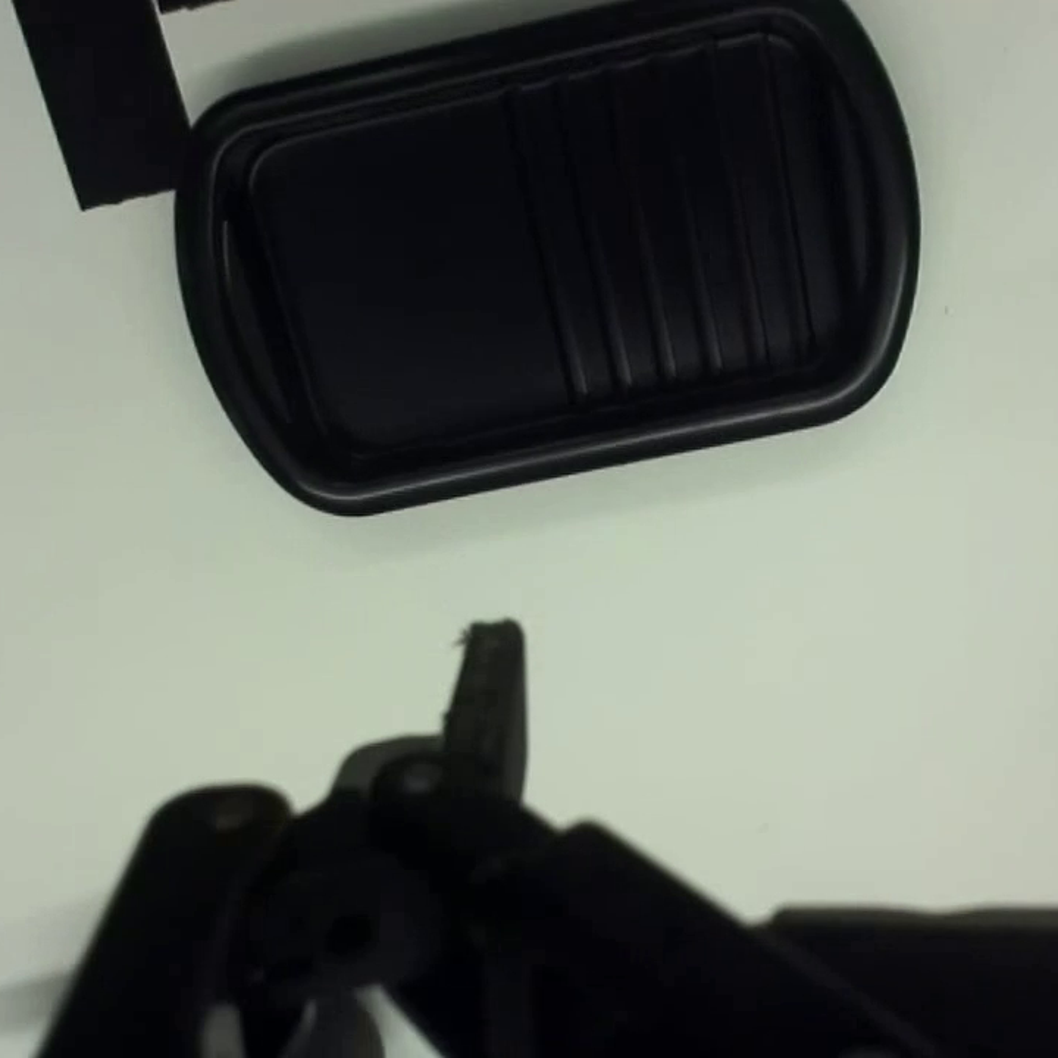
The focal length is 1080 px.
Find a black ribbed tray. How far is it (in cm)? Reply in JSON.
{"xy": [550, 252], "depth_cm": 39.9}
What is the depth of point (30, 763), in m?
0.468
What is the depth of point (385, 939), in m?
0.116
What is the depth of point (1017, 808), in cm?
45.6
